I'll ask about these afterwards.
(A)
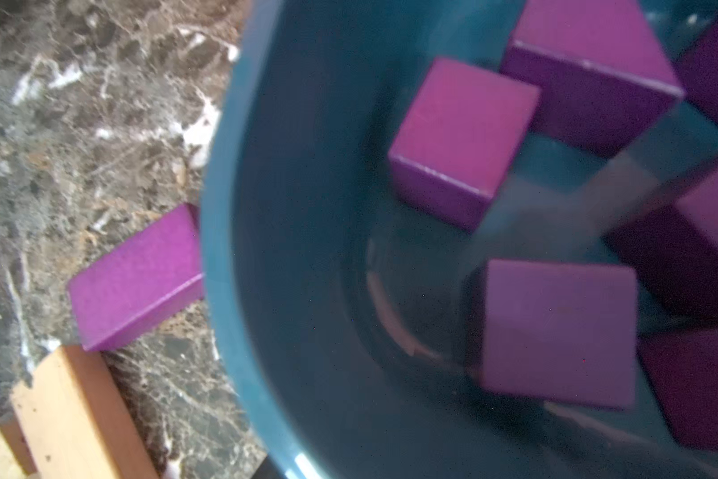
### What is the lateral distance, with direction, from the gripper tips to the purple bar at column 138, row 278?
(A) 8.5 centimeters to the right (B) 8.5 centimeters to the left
B

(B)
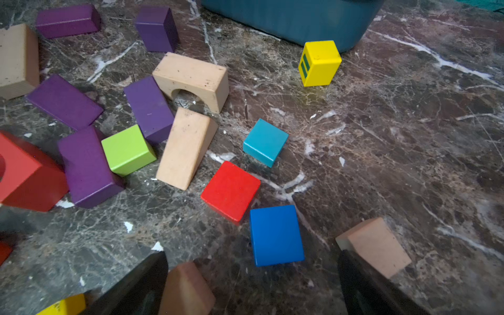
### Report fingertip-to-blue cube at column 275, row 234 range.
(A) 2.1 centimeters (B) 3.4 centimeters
A

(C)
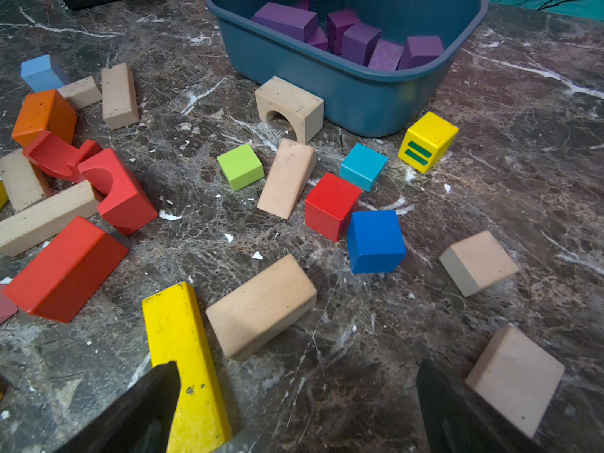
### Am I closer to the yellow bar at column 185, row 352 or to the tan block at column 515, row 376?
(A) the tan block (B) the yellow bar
B

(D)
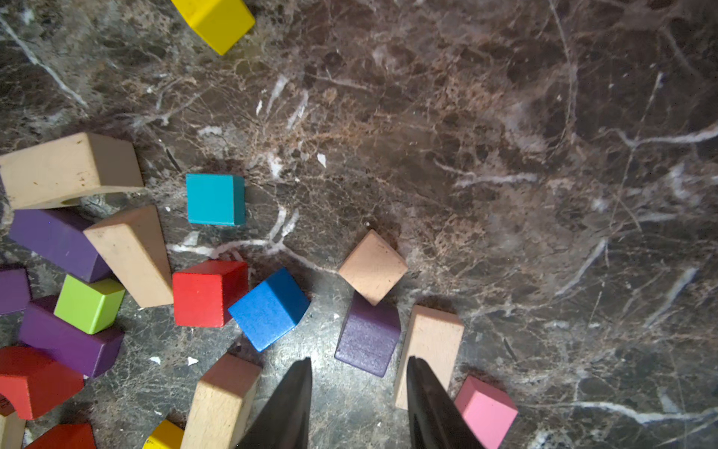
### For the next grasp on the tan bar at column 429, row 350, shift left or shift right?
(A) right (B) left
A

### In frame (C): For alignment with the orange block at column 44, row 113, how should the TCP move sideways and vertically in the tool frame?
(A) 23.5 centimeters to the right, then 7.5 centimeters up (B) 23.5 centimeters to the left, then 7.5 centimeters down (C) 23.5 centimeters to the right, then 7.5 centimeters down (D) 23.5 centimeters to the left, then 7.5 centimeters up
D

